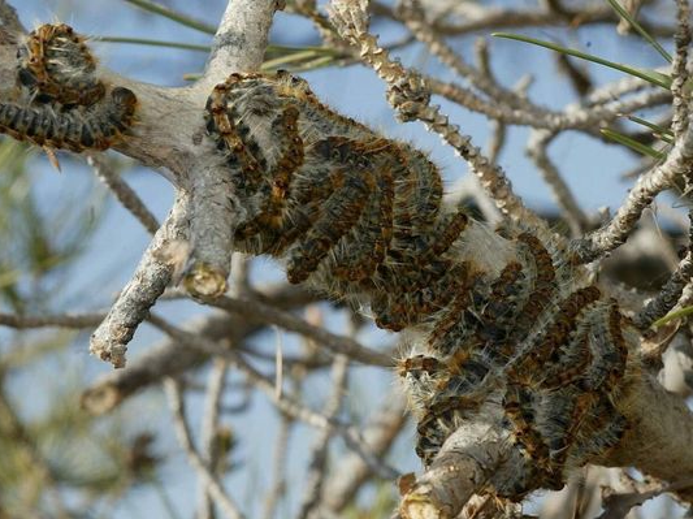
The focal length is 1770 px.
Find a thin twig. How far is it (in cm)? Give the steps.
Position in the image: (281, 402)
Edges: (151, 316), (398, 475)
Apparent size = √((398 − 151)² + (475 − 316)²) = 294 px
Physical size ≈ 7.5 cm
Depth = focal length × physical size ÷ apparent size = 1770 × 7.5 ÷ 294 = 45.2 cm
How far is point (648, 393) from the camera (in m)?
0.35
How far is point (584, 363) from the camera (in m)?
0.33
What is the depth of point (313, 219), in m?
0.32
